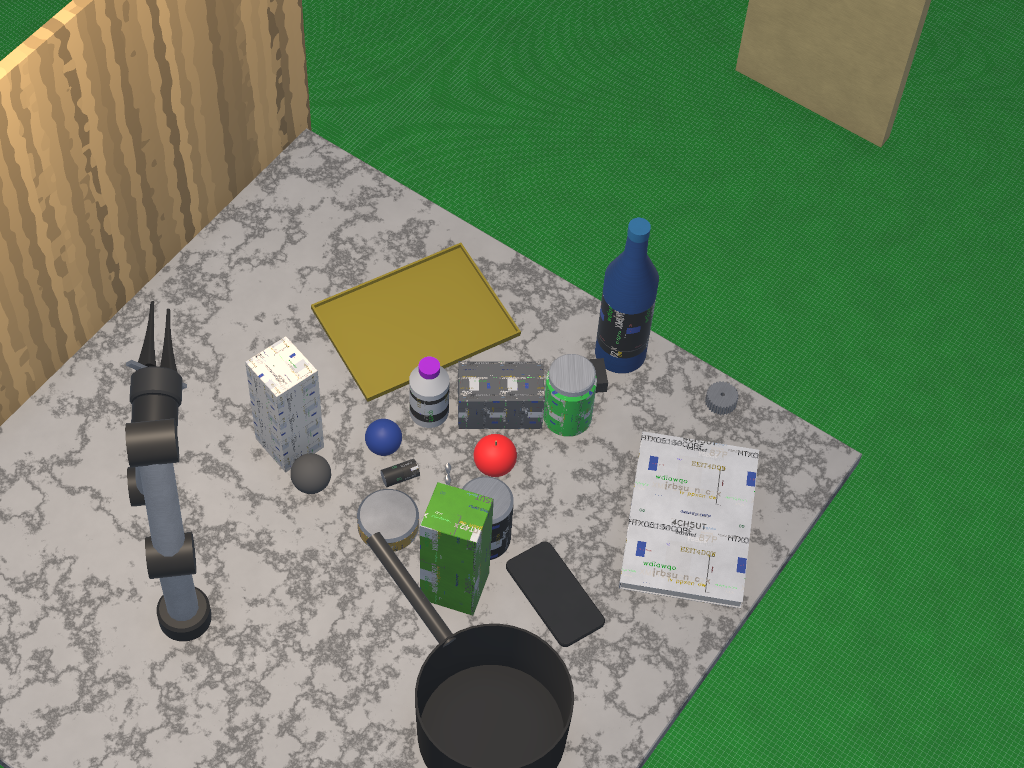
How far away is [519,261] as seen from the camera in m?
2.939

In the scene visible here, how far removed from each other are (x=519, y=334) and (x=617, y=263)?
0.827 ft

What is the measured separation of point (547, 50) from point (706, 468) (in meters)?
1.793

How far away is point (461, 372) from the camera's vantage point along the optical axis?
273.4cm

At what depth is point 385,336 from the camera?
2850 millimetres

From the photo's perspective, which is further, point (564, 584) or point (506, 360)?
point (506, 360)

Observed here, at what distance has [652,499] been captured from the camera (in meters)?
2.698

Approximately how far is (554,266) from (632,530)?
137.0 cm

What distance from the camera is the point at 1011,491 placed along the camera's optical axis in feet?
12.174

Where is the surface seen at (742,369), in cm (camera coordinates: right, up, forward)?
(45.8, 2.9, 384.2)

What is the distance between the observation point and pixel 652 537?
266.5 centimetres

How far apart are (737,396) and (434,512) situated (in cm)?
56.1

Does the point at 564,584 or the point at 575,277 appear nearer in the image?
the point at 564,584

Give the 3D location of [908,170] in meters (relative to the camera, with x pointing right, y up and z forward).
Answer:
(0.848, 0.457, 4.140)

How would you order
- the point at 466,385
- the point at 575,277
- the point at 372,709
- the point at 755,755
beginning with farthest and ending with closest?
the point at 575,277, the point at 755,755, the point at 466,385, the point at 372,709

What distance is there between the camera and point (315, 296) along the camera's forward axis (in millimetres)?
2889

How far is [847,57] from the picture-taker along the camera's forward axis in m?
4.037

